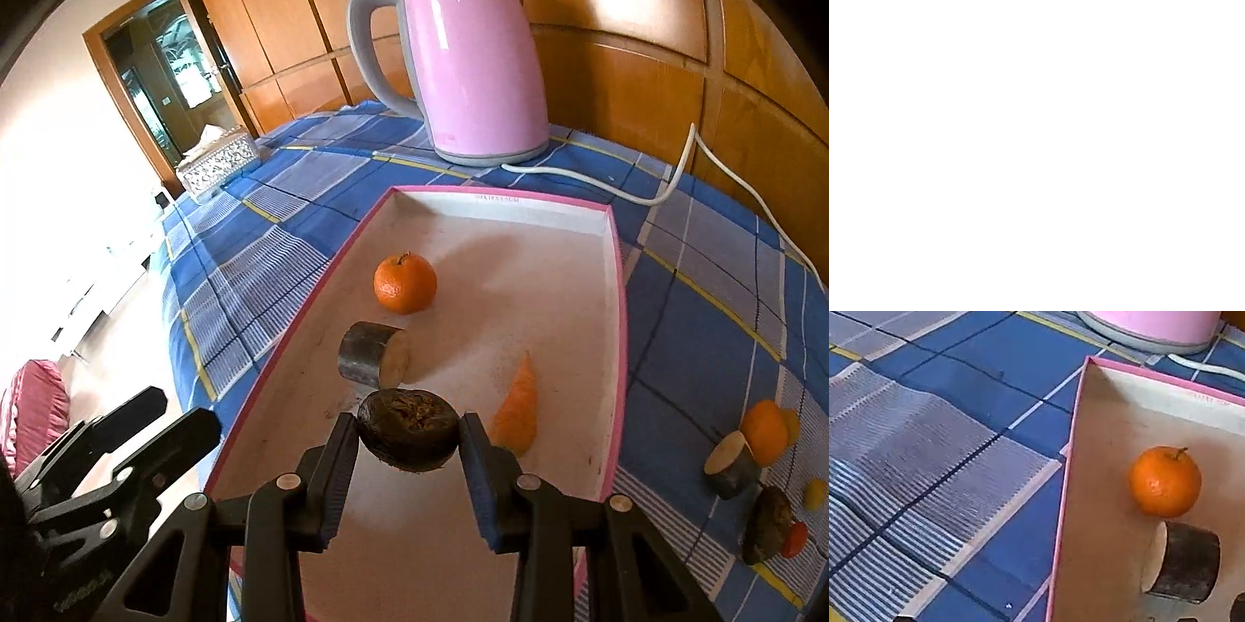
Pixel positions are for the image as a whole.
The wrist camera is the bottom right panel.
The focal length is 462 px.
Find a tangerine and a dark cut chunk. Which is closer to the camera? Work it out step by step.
Tangerine: pixel (1164, 483), depth ≈ 23.0 cm
Dark cut chunk: pixel (1187, 563), depth ≈ 19.2 cm
Comparison: 19.2 < 23.0
Answer: dark cut chunk
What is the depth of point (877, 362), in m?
0.32
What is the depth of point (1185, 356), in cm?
40.7
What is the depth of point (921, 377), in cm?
31.2
